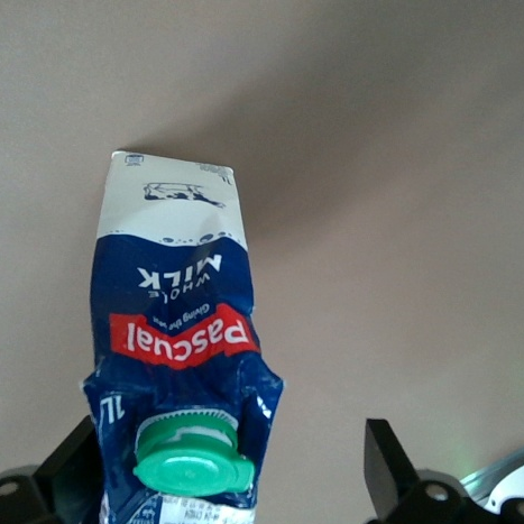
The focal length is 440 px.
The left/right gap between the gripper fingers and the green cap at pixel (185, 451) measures 0.012 m left.
